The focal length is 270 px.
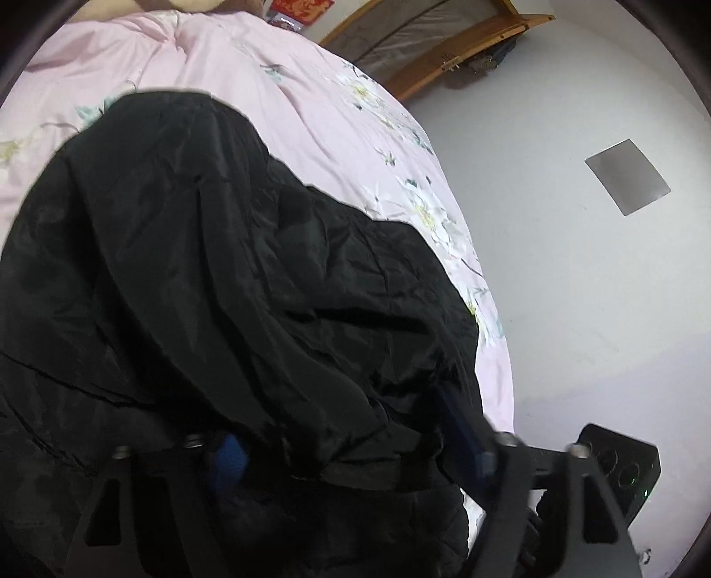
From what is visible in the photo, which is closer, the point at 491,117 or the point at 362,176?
the point at 362,176

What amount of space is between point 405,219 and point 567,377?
1.002 meters

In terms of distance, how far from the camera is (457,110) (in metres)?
1.536

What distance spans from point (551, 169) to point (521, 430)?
4.209ft

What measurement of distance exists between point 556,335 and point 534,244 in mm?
433

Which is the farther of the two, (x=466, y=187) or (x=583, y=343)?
(x=466, y=187)

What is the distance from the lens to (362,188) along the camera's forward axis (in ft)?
1.258

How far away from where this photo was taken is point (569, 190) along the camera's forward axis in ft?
3.032

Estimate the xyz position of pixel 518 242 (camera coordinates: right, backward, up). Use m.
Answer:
(0.798, -1.129, 0.343)

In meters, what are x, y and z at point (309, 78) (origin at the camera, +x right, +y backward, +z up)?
(-0.095, -0.437, 0.519)

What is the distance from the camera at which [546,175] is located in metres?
1.021

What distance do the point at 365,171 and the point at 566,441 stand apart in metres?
1.209

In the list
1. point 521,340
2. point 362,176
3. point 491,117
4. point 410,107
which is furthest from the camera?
point 410,107

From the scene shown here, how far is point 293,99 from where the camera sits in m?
0.355

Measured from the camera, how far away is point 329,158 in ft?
1.165

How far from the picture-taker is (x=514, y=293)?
3.668 feet

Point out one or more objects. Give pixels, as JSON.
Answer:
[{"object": "black jacket", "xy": [231, 276]}]

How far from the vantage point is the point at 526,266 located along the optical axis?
42.76 inches
